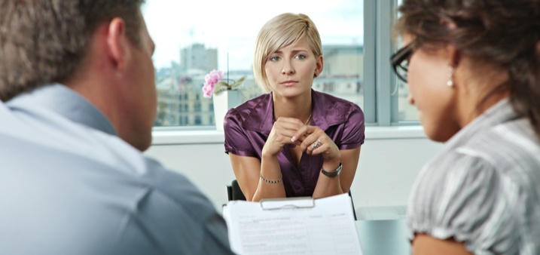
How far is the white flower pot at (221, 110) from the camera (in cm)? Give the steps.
Edges: (223, 90), (223, 131)
Actual size ≈ 26.3 cm
Size in the image = 131 - 90 = 41 px
Focal length ≈ 680 px
Distance = focal length × actual size / size in the image = 680 × 26.3 / 41 = 436.2 cm
